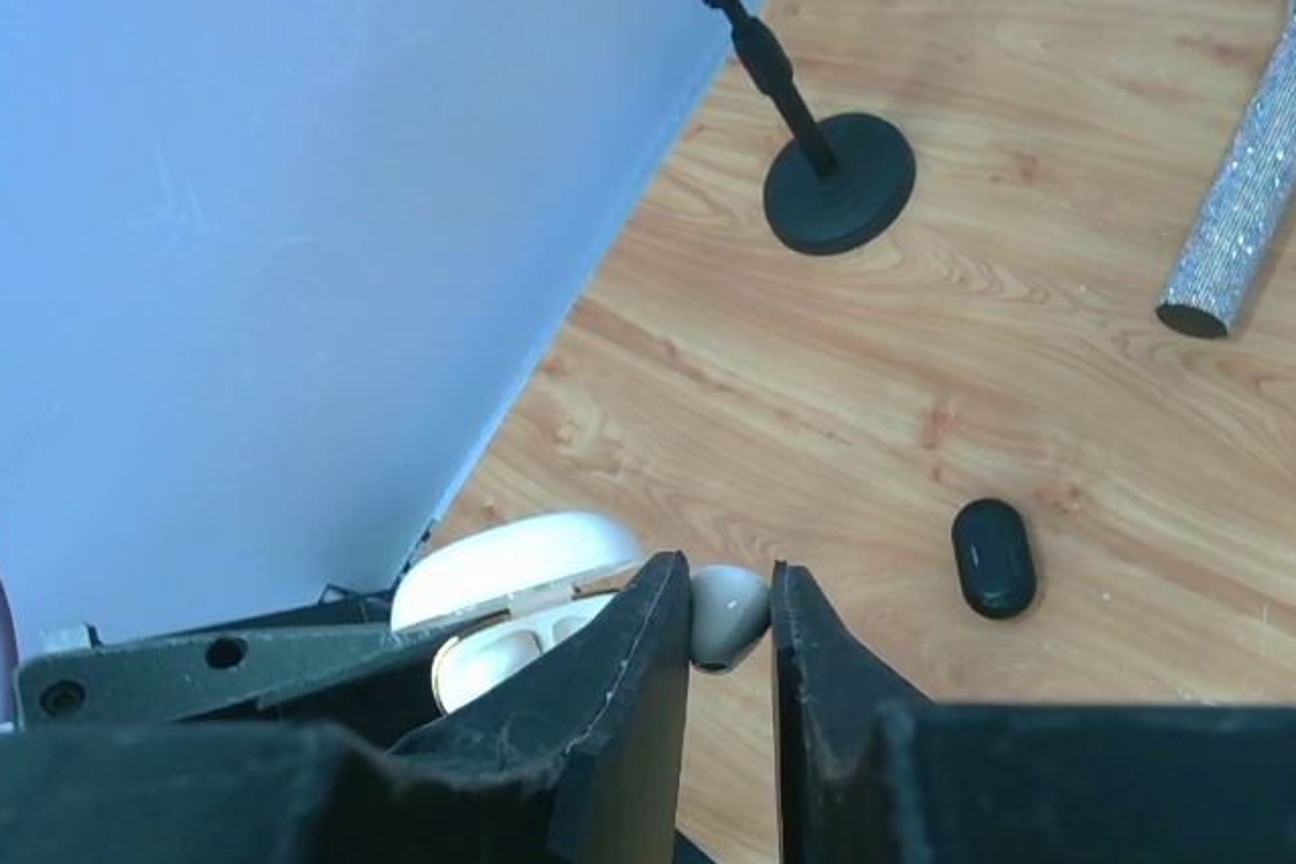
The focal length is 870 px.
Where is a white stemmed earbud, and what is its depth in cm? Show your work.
Position in the image: (727, 589)
Opposite edges: (731, 566), (731, 668)
Apparent size = 668 - 566 = 102 px
Actual size ~ 1.8 cm
Distance from the camera = focal length * actual size / apparent size = 870 * 1.8 / 102 = 15.4 cm
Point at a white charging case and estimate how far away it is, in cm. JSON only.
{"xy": [506, 579], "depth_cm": 17.0}
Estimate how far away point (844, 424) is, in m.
0.55
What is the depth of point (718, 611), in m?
0.15
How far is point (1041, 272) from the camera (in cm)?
52.9
